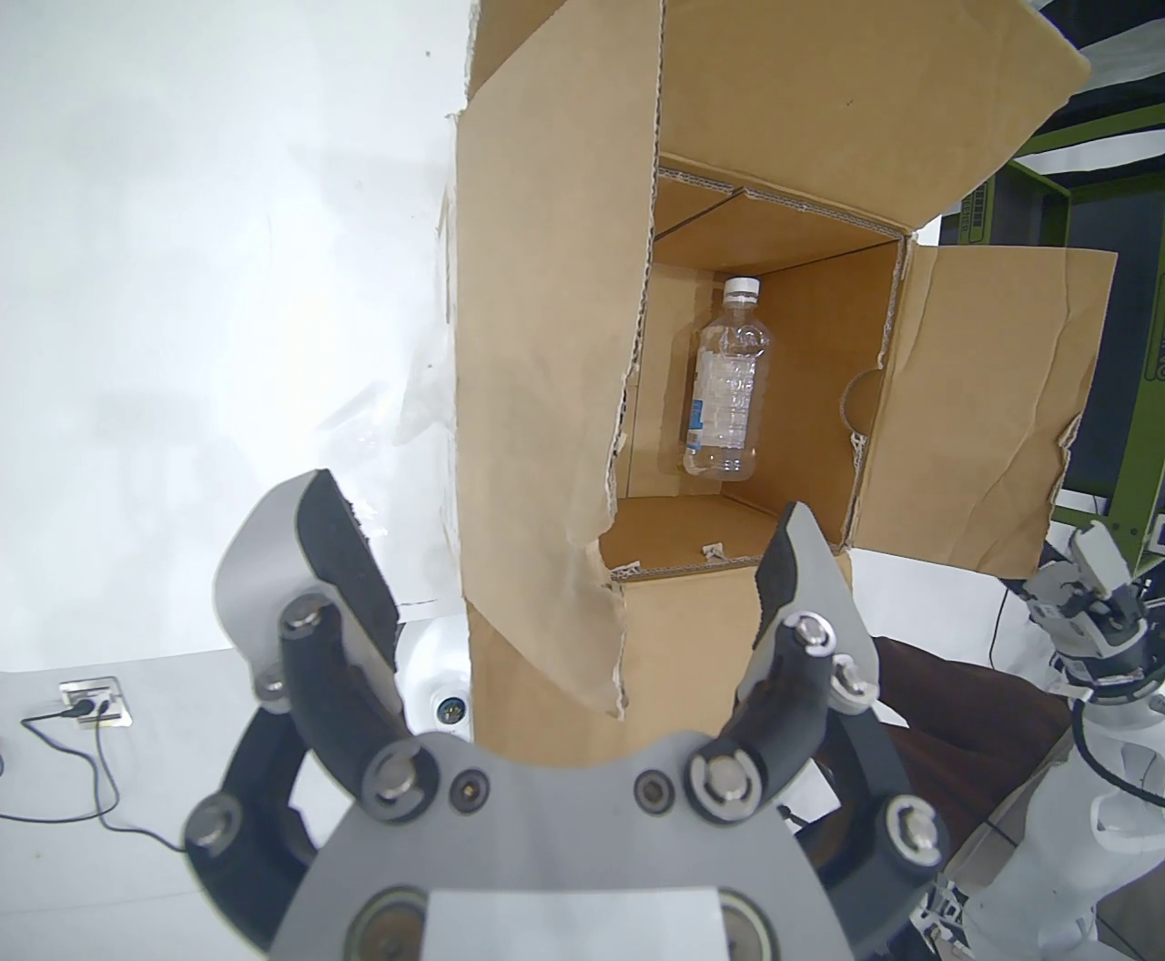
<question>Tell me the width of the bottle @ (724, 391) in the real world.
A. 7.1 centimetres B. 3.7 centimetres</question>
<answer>A</answer>
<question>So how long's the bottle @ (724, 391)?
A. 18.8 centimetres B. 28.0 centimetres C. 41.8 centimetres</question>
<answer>A</answer>
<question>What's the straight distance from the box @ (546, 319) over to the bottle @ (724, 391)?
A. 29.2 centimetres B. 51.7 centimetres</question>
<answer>A</answer>
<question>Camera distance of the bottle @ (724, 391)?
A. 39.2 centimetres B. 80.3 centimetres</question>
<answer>A</answer>
